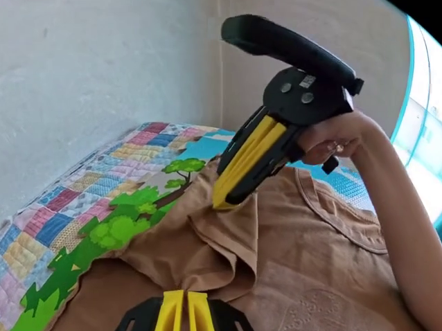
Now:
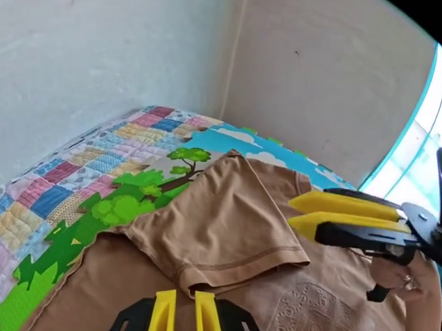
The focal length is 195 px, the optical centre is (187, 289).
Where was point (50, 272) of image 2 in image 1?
[53, 299]
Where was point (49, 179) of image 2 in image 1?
[52, 207]
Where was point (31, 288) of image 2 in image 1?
[36, 315]
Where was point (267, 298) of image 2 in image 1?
[271, 309]
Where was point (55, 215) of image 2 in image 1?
[57, 243]
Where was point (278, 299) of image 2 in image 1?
[284, 311]
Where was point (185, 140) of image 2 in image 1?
[179, 152]
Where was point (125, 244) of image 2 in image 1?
[120, 266]
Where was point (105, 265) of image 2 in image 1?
[101, 289]
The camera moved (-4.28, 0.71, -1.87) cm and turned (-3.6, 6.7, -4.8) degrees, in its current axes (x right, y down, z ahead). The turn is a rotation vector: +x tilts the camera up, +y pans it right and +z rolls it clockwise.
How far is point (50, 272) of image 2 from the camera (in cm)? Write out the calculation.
In image 1: (53, 299)
Lens distortion: too large to triangulate
Depth: about 32.4 cm
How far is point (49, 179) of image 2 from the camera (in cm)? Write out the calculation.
In image 1: (52, 207)
Lens distortion: too large to triangulate
Depth: about 45.9 cm
